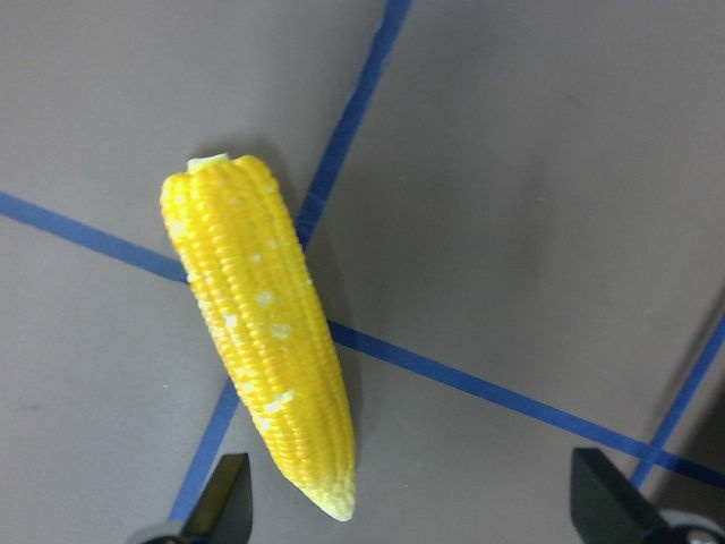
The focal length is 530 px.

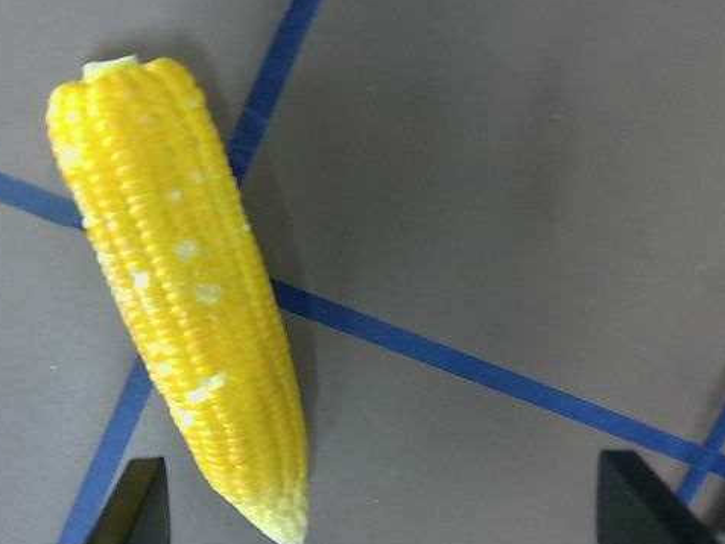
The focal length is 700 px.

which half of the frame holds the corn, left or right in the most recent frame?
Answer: left
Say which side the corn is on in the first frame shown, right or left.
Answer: left
